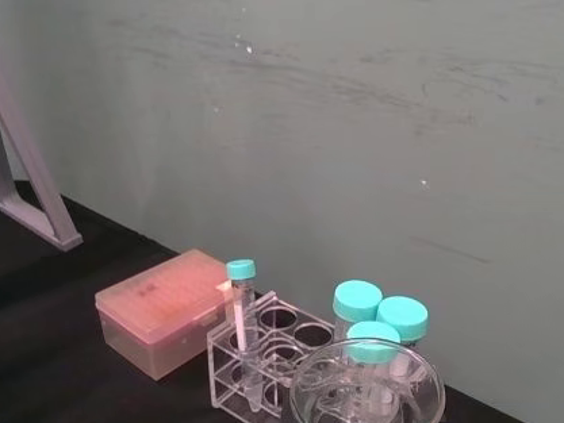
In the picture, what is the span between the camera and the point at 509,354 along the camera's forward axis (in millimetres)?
731

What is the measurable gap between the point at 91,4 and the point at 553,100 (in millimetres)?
897

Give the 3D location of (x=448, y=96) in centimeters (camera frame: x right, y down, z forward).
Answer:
(21.2, -14.6, 66.4)

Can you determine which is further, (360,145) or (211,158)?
(211,158)

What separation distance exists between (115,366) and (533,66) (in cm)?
54.0

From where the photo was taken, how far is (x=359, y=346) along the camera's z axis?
15.4cm

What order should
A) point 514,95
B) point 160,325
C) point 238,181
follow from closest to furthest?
point 160,325
point 514,95
point 238,181

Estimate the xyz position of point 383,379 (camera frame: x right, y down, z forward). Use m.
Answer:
(0.029, 0.048, 0.152)

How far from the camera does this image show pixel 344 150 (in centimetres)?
80.1

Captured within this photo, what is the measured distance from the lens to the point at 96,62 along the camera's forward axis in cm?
114.3

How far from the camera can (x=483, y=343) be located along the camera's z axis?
753 millimetres

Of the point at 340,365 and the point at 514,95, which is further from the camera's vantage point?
the point at 514,95

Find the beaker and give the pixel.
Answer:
(364, 395)

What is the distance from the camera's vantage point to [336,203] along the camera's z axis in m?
0.845

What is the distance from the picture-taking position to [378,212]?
0.797m

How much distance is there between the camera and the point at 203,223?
1094 mm

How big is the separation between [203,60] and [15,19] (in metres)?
0.645

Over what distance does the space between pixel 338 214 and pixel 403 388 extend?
0.703 metres
